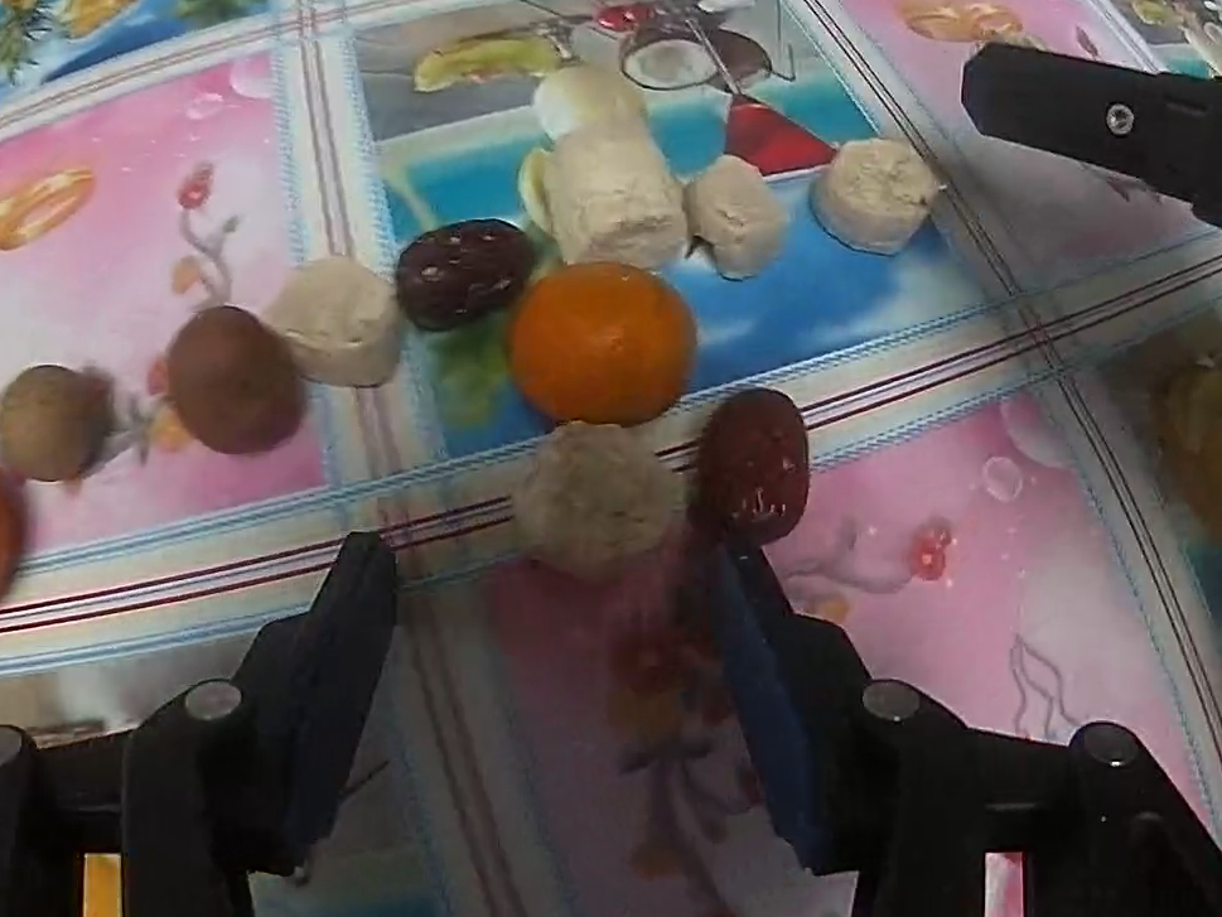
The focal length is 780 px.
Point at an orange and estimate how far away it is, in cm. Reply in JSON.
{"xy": [599, 341], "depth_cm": 12.1}
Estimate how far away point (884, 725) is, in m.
0.069
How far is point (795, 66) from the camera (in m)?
0.192
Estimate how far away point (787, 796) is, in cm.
6.9
